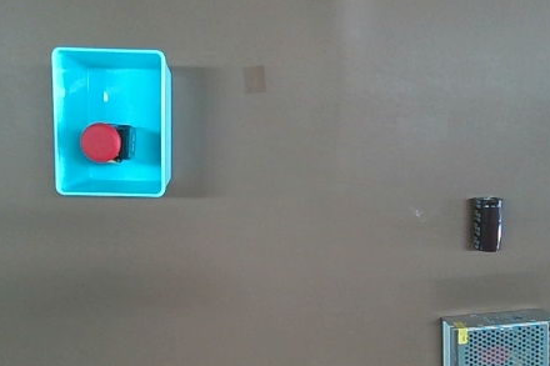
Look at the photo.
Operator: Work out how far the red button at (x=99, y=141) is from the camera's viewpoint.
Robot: Its depth is about 46.9 cm.
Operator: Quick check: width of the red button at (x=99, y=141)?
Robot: Approximately 3.8 cm.
